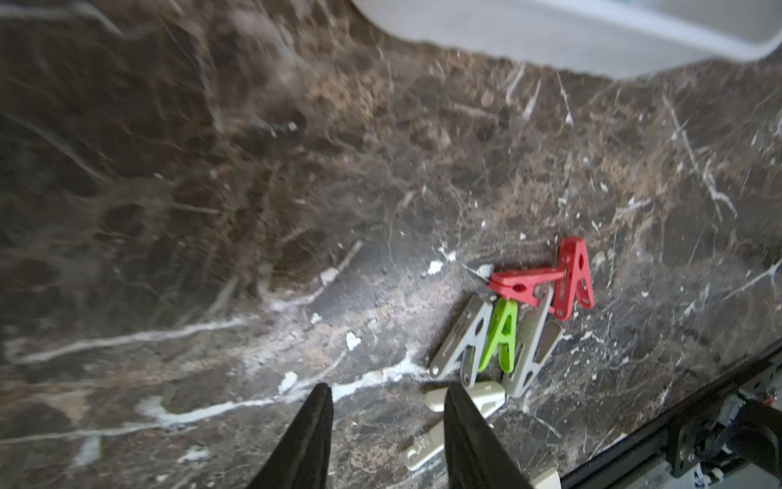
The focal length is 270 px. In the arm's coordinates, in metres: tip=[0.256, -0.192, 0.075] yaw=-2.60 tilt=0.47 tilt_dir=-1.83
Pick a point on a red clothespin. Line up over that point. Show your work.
Red clothespin: pixel (514, 286)
Where the gripper would land: (348, 325)
Offset right in the image ~ 0.109 m
Offset up in the image ~ 0.011 m
Image right, in the arm's axes = (cos(yaw), sin(yaw)) = (cos(-2.60), sin(-2.60)) = (-0.857, -0.516)
Image up, in the arm's axes = (-sin(yaw), cos(yaw)) = (0.516, -0.857)
Move = offset right * image right + offset up * image up = 0.109 * (-0.857, -0.516) + 0.011 * (0.516, -0.857) = (-0.088, -0.066) m
New position = tip + move = (0.256, -0.192) + (-0.088, -0.066) = (0.168, -0.258) m
Length of the move = sqrt((-0.088)**2 + (-0.066)**2) = 0.110 m
Lined up already (within 0.02 m)? 0.110 >= 0.02, so no
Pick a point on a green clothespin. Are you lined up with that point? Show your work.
Green clothespin: pixel (501, 337)
Where the gripper would land: (348, 325)
Offset right in the image ~ 0.099 m
Offset up in the image ~ -0.020 m
Image right, in the arm's axes = (cos(yaw), sin(yaw)) = (cos(-2.60), sin(-2.60)) = (-0.857, -0.516)
Image up, in the arm's axes = (-sin(yaw), cos(yaw)) = (0.516, -0.857)
Move = offset right * image right + offset up * image up = 0.099 * (-0.857, -0.516) + (-0.020) * (0.516, -0.857) = (-0.095, -0.034) m
New position = tip + move = (0.256, -0.192) + (-0.095, -0.034) = (0.161, -0.226) m
Length of the move = sqrt((-0.095)**2 + (-0.034)**2) = 0.101 m
Lined up (within 0.02 m)? 0.101 >= 0.02, so no
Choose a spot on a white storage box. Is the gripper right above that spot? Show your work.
White storage box: pixel (628, 38)
Where the gripper would land: (348, 325)
Offset right in the image ~ 0.109 m
Offset up in the image ~ 0.126 m
Image right, in the arm's axes = (cos(yaw), sin(yaw)) = (cos(-2.60), sin(-2.60)) = (-0.857, -0.516)
Image up, in the arm's axes = (-sin(yaw), cos(yaw)) = (0.516, -0.857)
Move = offset right * image right + offset up * image up = 0.109 * (-0.857, -0.516) + 0.126 * (0.516, -0.857) = (-0.028, -0.164) m
New position = tip + move = (0.256, -0.192) + (-0.028, -0.164) = (0.228, -0.356) m
Length of the move = sqrt((-0.028)**2 + (-0.164)**2) = 0.166 m
Lined up (within 0.02 m)? 0.166 >= 0.02, so no
